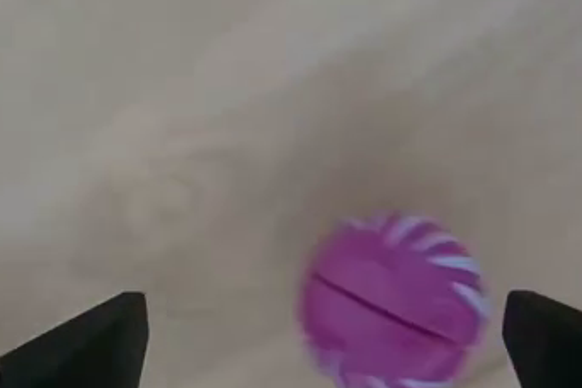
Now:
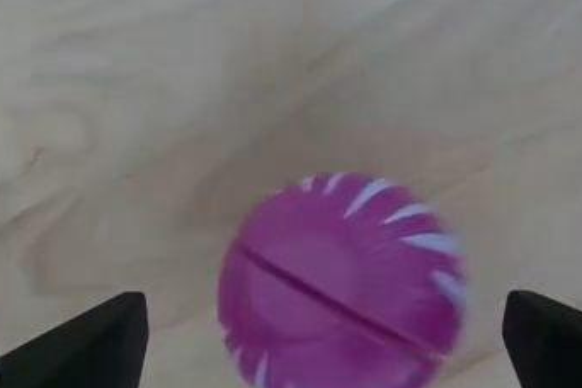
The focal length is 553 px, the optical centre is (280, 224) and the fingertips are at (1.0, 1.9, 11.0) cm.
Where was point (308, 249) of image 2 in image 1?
[360, 272]
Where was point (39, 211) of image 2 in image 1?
[164, 256]
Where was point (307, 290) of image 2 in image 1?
[361, 301]
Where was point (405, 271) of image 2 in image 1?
[433, 284]
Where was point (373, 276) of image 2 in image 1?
[408, 289]
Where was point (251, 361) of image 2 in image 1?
[326, 358]
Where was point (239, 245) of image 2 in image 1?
[311, 272]
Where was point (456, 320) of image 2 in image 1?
[476, 320]
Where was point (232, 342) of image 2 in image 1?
[309, 345]
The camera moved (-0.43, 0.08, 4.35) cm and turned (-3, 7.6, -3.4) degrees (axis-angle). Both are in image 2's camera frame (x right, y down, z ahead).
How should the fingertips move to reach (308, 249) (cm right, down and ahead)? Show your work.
Same point in image 1: (360, 272)
Lens distortion: small
With the camera's turn undone = (360, 272) rotated by (3, -7.6, 3.4) degrees = (284, 245)
Parallax in x = 284 - 308 = -24 px
Pixels from centre = 284 - 280 = 4 px
Depth = (focal length * move right - pixels from centre * move ahead) / parallax = (553 * (-0.43) - 4 * 4.35) / (-24) = (-237.79 - 17.4) / (-24) = -255.19 / (-24) = 10.6 cm
Right of the camera = (x - centre x) * depth / focal length = (308 - 280) * 10.6 / 553 = 0.5 cm
Down from the camera = (y - centre y) * depth / focal length = (249 - 224) * 10.6 / 553 = 0.5 cm
Offset = (right, down, depth) - fingertips = (0.5, 0.5, 10.6) - (1.0, 1.9, 11.0) = (-0.5, -1.4, -0.4) cm
Would closing now pinch that exact spot? maybe
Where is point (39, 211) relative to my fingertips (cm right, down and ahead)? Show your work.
Same point in image 1: (164, 256)
Lens distortion: small
With the camera's turn undone = (164, 256) rotated by (3, -7.6, 3.4) degrees = (84, 218)
Parallax in x = 84 - 39 = 45 px
Pixels from centre = 84 - 280 = -196 px
Depth = (focal length * move right - pixels from centre * move ahead) / parallax = (553 * (-0.43) - (-196) * 4.35) / 45 = (-237.79 - (-852.6)) / 45 = 614.81 / 45 = 13.7 cm
Right of the camera = (x - centre x) * depth / focal length = (39 - 280) * 13.7 / 553 = -6.0 cm
Down from the camera = (y - centre y) * depth / focal length = (211 - 224) * 13.7 / 553 = -0.3 cm
Offset = (right, down, depth) - fingertips = (-6.0, -0.3, 13.7) - (1.0, 1.9, 11.0) = (-7.0, -2.2, 2.7) cm
Would closing now pinch that exact spot? no
